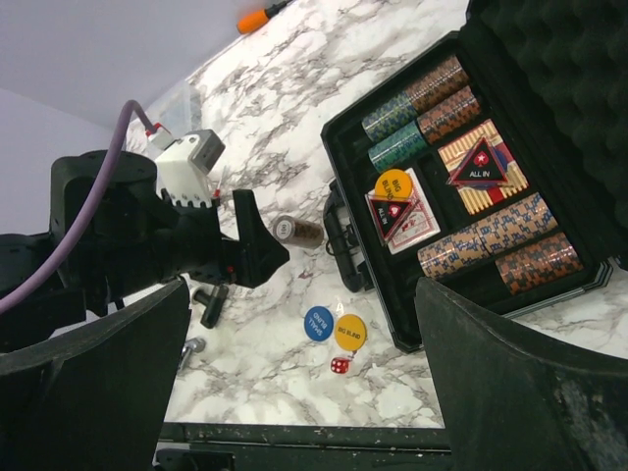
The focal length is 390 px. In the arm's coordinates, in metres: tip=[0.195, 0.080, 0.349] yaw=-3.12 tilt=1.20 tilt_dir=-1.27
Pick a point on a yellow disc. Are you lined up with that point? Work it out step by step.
Yellow disc: at (392, 183)
Where the gripper would land if lowered vertically: (494, 313)
Error right in the image ~ -0.093 m
Error up in the image ~ 0.162 m
Image right, in the arm's axes = (cos(yaw), sin(yaw)) = (cos(-3.12), sin(-3.12)) = (-1.000, -0.022)
Image up, in the arm's axes = (-sin(yaw), cos(yaw)) = (0.022, -1.000)
Move = error right * image right + error up * image up = -0.093 * (-1.000, -0.022) + 0.162 * (0.022, -1.000) = (0.097, -0.160) m
Goal = tip + move = (0.195, 0.080) + (0.097, -0.160) = (0.292, -0.080) m
Length of the move = sqrt(0.097**2 + (-0.160)**2) = 0.187 m
Lined up (within 0.02 m)? 0.187 >= 0.02, so no
